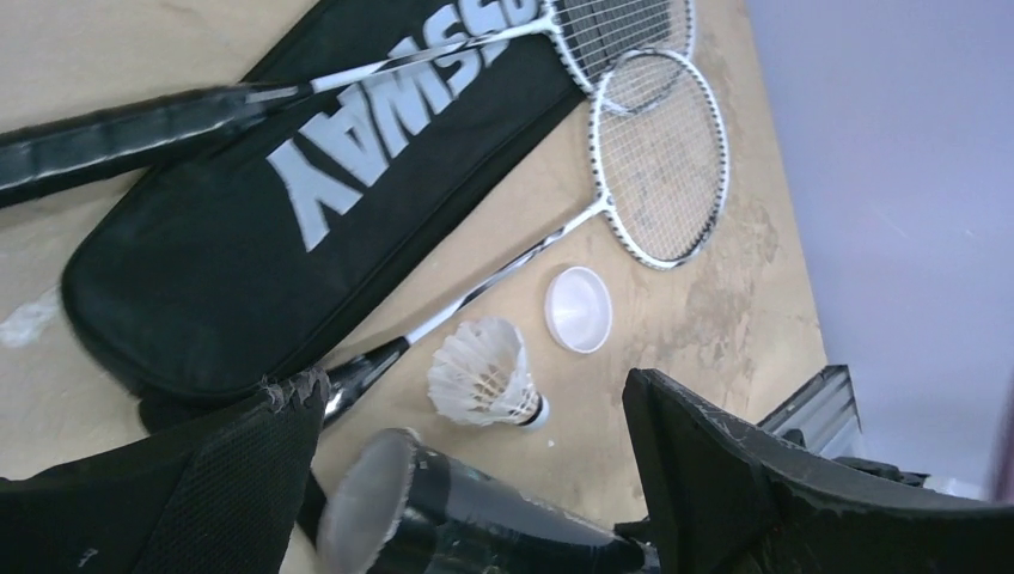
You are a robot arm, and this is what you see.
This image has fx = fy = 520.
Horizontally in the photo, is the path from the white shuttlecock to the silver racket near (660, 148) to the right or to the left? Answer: right
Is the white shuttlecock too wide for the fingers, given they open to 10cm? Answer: No
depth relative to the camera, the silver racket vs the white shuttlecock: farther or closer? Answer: farther
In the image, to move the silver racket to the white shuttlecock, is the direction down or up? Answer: down
